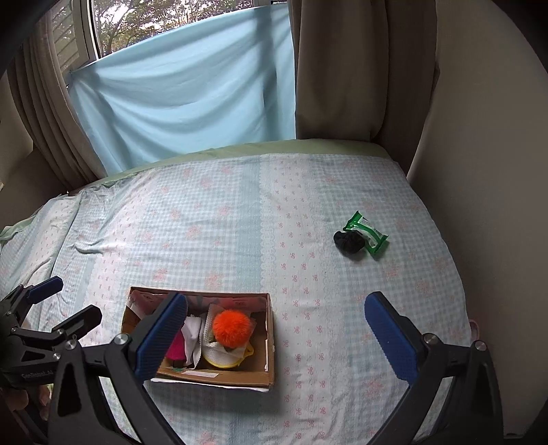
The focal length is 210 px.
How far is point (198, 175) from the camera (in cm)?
72.4
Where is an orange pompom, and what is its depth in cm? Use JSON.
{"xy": [231, 327], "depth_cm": 33.7}
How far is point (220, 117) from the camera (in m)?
0.924
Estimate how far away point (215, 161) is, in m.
0.759
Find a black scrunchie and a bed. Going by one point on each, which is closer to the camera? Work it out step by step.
Black scrunchie: at (349, 241), depth ~ 48.2 cm
Bed: at (223, 223), depth ~ 59.1 cm
Comparison: 48.2 < 59.1
Answer: black scrunchie
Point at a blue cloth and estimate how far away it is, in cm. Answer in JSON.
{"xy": [185, 89], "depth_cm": 76.8}
